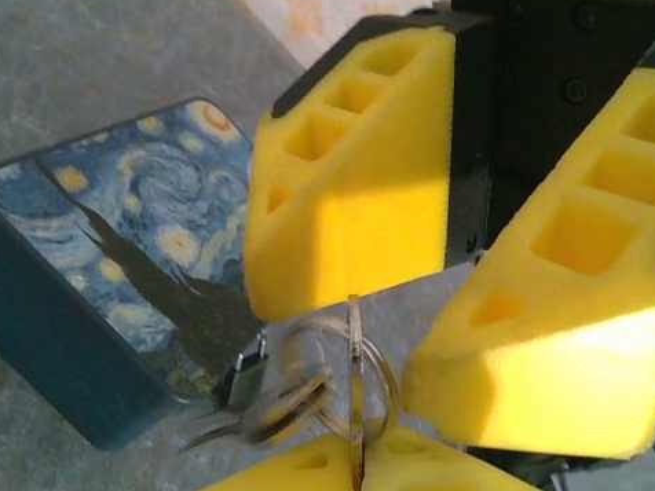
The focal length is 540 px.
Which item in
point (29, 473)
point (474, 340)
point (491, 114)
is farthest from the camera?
point (29, 473)

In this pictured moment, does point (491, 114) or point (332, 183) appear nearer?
point (332, 183)

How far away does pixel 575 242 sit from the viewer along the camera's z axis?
7.4cm

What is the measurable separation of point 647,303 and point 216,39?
0.565 metres

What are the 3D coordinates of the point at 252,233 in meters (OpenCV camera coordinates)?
(-0.012, -0.002, 0.091)

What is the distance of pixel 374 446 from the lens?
80 mm

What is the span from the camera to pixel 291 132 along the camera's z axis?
10.4 cm

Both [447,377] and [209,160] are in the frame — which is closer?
[447,377]

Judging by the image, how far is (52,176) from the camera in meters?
0.240

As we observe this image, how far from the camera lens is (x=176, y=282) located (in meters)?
0.255

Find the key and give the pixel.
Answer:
(354, 383)

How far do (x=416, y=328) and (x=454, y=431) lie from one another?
0.458m

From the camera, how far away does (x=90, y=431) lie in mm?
259

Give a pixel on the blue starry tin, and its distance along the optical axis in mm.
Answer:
[105,278], 231 mm

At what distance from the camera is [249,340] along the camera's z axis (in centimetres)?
26.4

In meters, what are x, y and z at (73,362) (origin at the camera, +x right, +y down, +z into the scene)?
(-0.109, 0.051, 0.239)

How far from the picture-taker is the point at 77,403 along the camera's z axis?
0.253 meters

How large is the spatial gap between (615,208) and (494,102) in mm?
68

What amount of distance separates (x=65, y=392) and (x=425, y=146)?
0.216 metres
